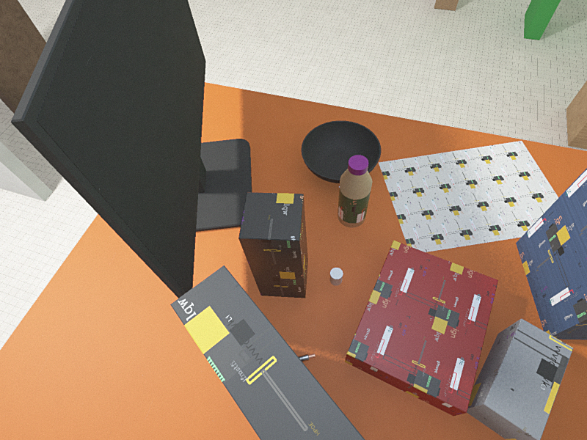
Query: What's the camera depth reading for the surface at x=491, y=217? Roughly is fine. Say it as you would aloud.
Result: twenty-six inches
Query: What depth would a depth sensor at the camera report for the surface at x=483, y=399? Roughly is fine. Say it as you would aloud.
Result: eighteen inches
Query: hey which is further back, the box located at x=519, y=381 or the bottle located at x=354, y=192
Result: the bottle
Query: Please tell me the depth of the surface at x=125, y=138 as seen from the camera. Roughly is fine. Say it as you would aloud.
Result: fifteen inches
